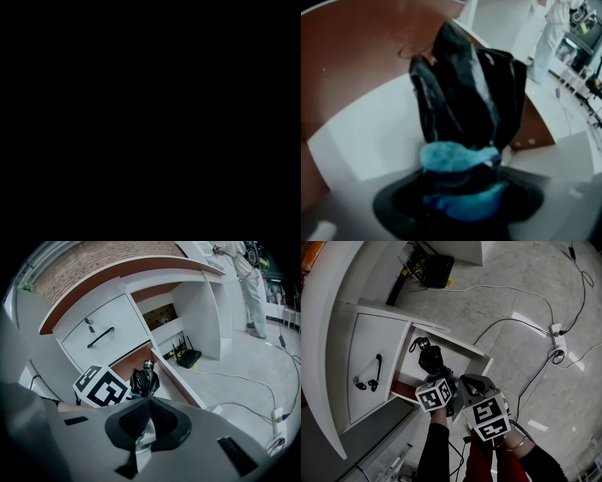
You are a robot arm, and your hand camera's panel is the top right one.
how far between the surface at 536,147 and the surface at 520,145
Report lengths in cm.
3cm
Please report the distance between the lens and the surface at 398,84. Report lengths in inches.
6in
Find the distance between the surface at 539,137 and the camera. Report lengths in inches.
5in
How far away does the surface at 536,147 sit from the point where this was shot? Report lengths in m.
0.15m
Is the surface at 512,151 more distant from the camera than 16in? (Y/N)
N
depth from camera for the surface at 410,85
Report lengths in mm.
159mm
